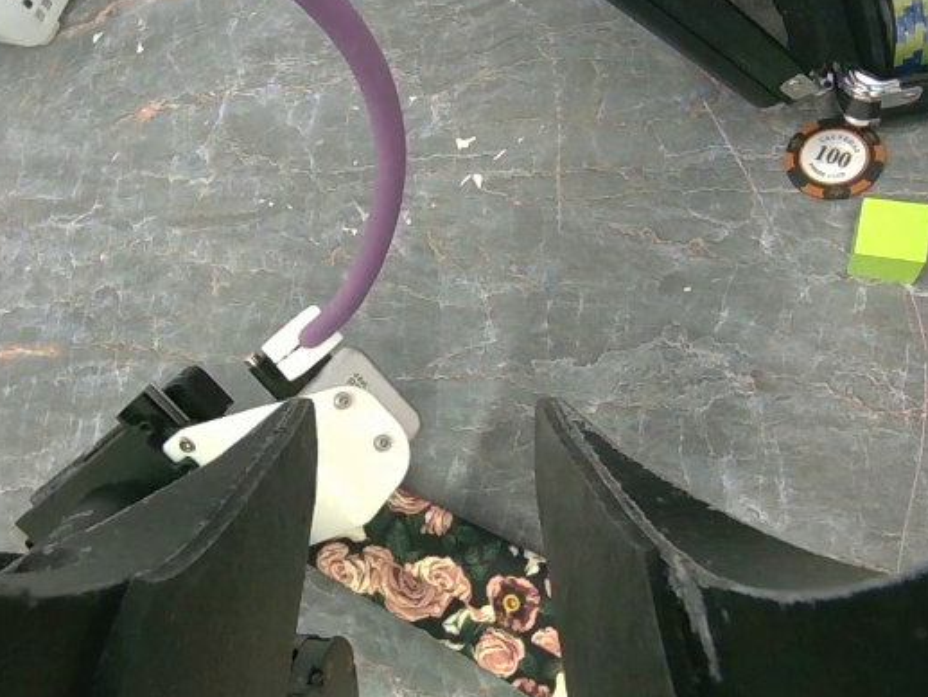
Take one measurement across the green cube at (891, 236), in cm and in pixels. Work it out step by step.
Real size ≈ 3.0 cm
Endpoints: (885, 278), (896, 202)
Size in pixels = √((896 − 885)² + (278 − 202)²) = 77 px
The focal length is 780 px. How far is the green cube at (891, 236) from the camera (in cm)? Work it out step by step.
Distance from the camera = focal length × real size ÷ size in pixels = 780 × 3.0 ÷ 77 = 30.4 cm
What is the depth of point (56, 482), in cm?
28.4
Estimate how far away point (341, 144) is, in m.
0.443
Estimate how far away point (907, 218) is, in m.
0.301
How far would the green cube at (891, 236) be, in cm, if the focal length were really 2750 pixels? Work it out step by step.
Distance from the camera = focal length × real size ÷ size in pixels = 2750 × 3.0 ÷ 77 = 107.1 cm
